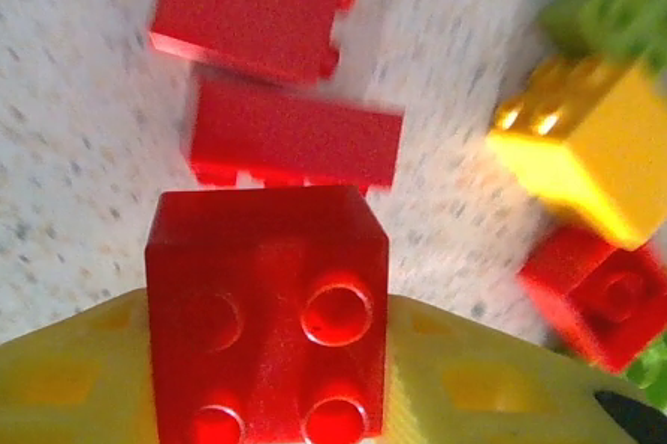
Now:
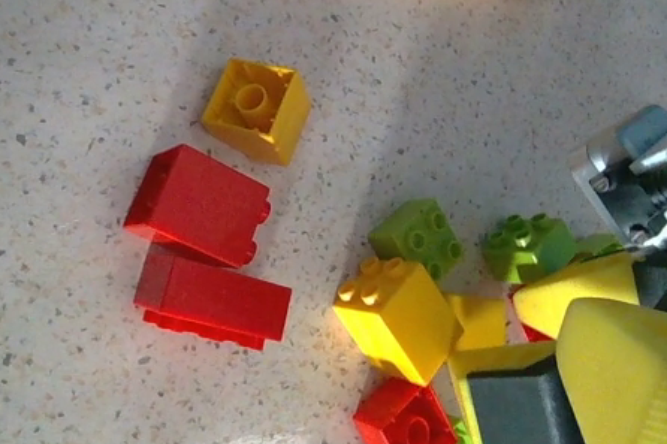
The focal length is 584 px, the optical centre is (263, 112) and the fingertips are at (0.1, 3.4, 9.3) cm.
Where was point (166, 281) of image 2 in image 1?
[216, 119]
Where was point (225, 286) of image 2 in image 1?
[304, 119]
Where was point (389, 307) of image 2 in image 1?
[579, 134]
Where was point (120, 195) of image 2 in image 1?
[135, 0]
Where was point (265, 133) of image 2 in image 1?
out of view
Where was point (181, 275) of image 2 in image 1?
[236, 108]
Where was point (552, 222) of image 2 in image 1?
out of view
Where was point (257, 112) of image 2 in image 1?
out of view
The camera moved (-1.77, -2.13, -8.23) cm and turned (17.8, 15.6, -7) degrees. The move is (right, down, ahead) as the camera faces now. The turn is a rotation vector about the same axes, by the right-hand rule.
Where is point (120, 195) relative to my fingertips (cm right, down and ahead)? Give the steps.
Match in image 1: (135, 0)
Lens distortion: small
With the camera's turn undone = (135, 0) rotated by (-17.8, -15.6, 7) degrees = (-39, 155)
Disparity in x = -39 - 120 = -159 px
Pixels from centre = -39 - 263 = -302 px
Depth = (focal length × move right - pixels from centre × move ahead) / disparity = (584 × (-1.77) - (-302) × (-8.23)) / (-159) = (-1033.68 - 2485.46) / (-159) = -3519.14 / (-159) = 22.1 cm
Right of the camera = (x - centre x) × depth / focal length = (120 - 263) × 22.1 / 584 = -5.4 cm
Down from the camera = (y - centre y) × depth / focal length = (195 - 112) × 22.1 / 584 = 3.1 cm
Offset = (right, down, depth) - fingertips = (-5.4, 3.1, 22.1) - (0.1, 3.4, 9.3) = (-5.5, -0.3, 12.8) cm
Would the fingertips close on that exact spot? no
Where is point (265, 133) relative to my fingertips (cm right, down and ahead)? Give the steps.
Match in image 1: out of view, so can't triangulate
Depth by eye ≈ 23.4 cm
Right of the camera = (x - centre x) × depth / focal length = (265 - 263) × 23.4 / 584 = 0.1 cm
Down from the camera = (y - centre y) × depth / focal length = (133 - 112) × 23.4 / 584 = 0.8 cm
Offset = (right, down, depth) - fingertips = (0.1, 0.8, 23.4) - (0.1, 3.4, 9.3) = (0.0, -2.6, 14.1) cm
Would the fingertips close on that exact spot? no
